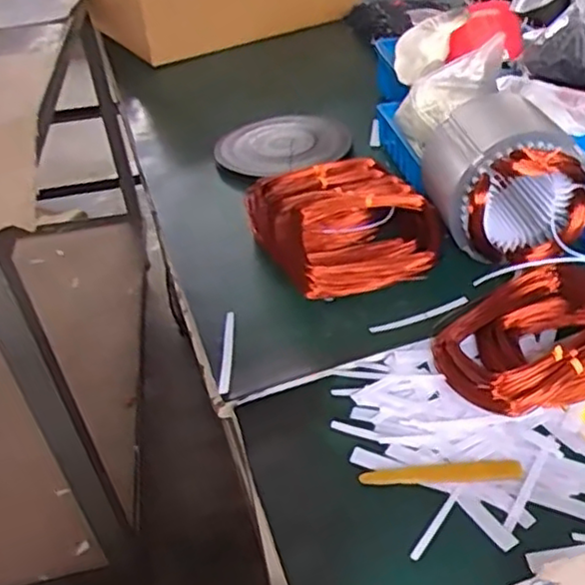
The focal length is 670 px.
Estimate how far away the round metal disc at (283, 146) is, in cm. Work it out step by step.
Opposite edges: (215, 161), (348, 129)
Actual span ~ 20.4 cm
Apparent span = sqrt((348 - 215)**2 + (161 - 129)**2) = 137 px
Distance from the camera = focal length * actual span / apparent span = 670 * 20.4 / 137 = 99.8 cm
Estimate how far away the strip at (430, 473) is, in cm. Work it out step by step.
Opposite edges: (359, 479), (523, 468)
Actual span ~ 13.3 cm
Apparent span = sqrt((523 - 359)**2 + (479 - 468)**2) = 164 px
Distance from the camera = focal length * actual span / apparent span = 670 * 13.3 / 164 = 54.3 cm
